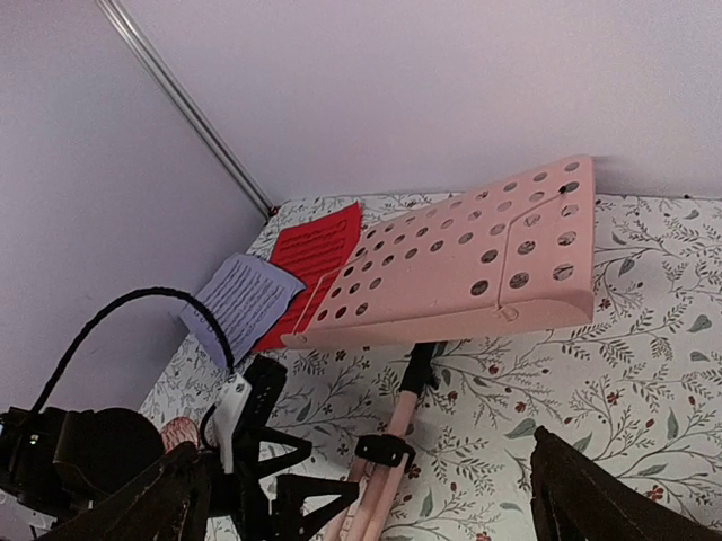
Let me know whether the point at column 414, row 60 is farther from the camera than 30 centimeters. yes
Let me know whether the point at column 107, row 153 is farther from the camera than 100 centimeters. no
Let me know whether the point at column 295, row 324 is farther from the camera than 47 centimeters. yes
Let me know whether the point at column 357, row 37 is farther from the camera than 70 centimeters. no
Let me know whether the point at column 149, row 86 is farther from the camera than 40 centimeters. yes
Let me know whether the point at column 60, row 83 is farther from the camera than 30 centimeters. yes
